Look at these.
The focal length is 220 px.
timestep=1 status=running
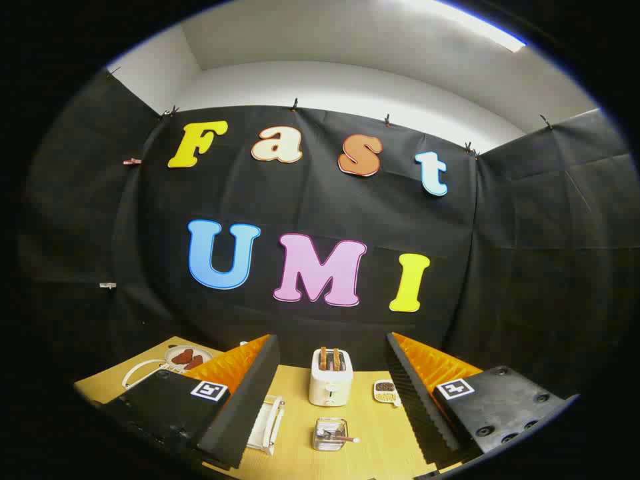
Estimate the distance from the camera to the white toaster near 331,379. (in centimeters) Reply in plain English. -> About 47.5 cm from the camera.
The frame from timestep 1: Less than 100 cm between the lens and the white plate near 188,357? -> yes
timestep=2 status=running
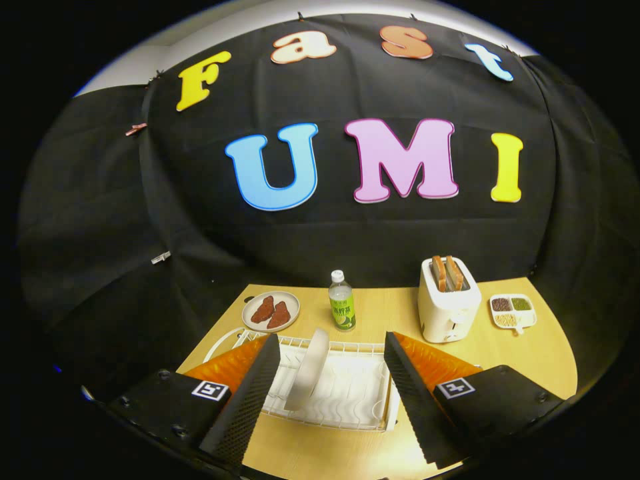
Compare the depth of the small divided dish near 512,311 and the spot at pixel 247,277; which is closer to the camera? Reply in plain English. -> The small divided dish near 512,311.
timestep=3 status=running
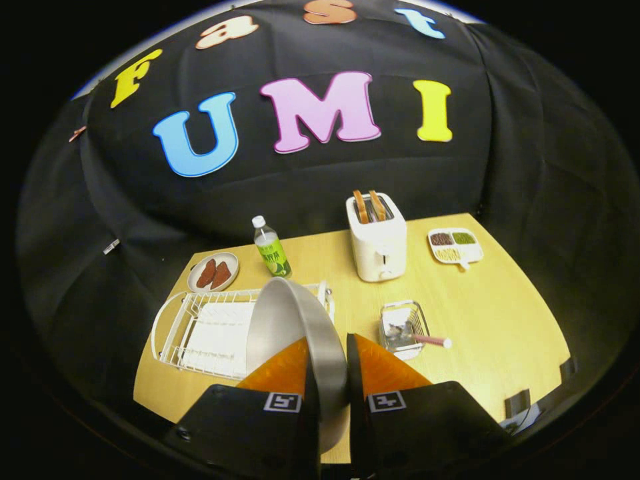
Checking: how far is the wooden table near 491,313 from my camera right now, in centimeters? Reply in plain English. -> 34.9 cm from the camera.
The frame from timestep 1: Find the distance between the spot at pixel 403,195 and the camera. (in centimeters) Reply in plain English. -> Roughly 90.8 cm.
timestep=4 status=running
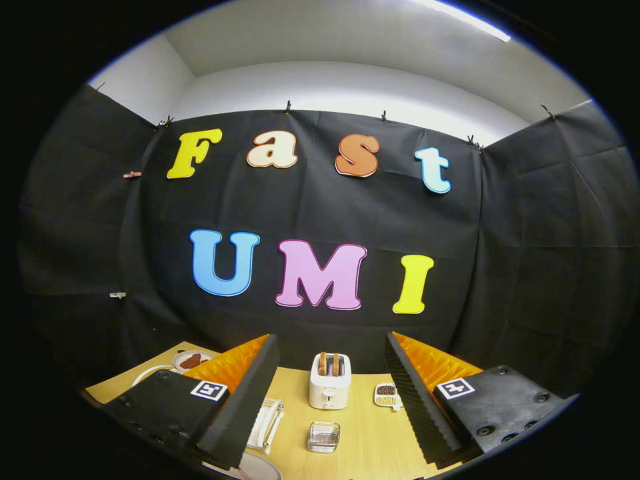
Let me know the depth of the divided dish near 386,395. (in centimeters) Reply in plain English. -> 54.9 cm.
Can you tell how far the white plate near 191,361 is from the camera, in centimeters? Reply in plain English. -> Its depth is about 64.1 cm.
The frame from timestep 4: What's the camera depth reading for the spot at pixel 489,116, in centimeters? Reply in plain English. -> Approximately 90.8 cm.
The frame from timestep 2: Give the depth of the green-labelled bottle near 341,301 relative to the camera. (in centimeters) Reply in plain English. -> Its depth is about 49.2 cm.
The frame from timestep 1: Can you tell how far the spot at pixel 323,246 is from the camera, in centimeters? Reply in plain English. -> The spot at pixel 323,246 sits about 86.2 cm away.
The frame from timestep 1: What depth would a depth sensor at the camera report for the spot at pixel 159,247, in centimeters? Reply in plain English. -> It's roughly 81.6 cm from the lens.
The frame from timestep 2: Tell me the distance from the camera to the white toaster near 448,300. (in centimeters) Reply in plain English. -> Around 38.7 cm.
